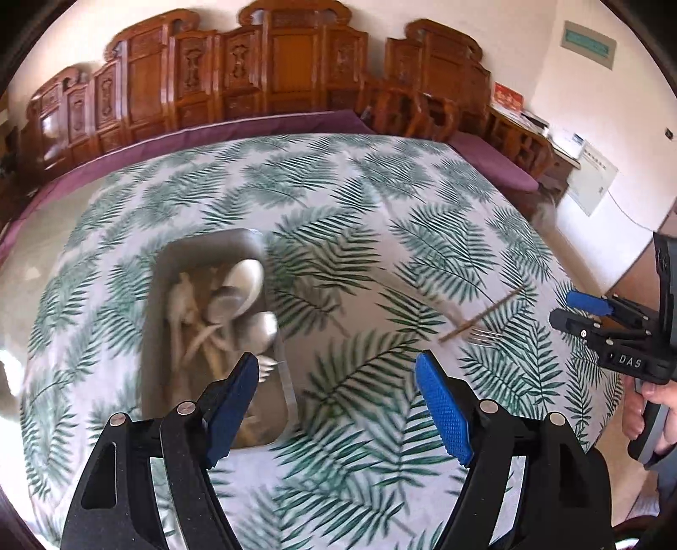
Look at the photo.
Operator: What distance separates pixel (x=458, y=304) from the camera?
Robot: 295 mm
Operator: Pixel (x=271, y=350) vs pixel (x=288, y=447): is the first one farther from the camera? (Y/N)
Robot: Y
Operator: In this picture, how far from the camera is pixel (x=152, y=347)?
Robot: 183 mm
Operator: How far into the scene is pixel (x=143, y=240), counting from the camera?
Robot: 303 mm
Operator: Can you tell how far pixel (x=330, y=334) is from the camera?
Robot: 255 mm
